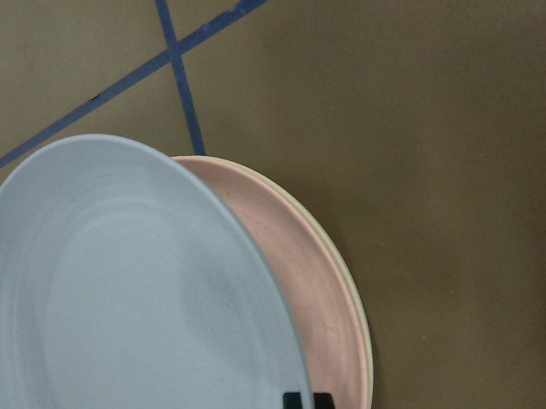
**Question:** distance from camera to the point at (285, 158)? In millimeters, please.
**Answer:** 245 mm

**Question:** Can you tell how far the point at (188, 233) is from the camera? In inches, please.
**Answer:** 8 in

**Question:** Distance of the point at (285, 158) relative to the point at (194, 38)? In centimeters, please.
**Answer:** 11 cm

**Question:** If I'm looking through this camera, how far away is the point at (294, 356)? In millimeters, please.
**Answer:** 168 mm

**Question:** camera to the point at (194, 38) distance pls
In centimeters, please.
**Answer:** 27 cm

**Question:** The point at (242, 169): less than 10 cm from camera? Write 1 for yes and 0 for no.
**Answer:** 0

